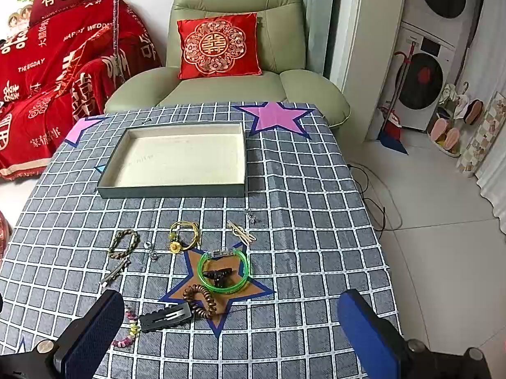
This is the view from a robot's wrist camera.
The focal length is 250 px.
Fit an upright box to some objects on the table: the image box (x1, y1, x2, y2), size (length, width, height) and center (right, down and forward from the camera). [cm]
dark braided bracelet: [183, 285, 217, 319], [5.5, 3.2, 2.8], [-7.0, 15.0, 31.4] cm
black claw clip: [203, 268, 233, 288], [3.8, 2.2, 1.5], [-4.9, 12.8, 34.5] cm

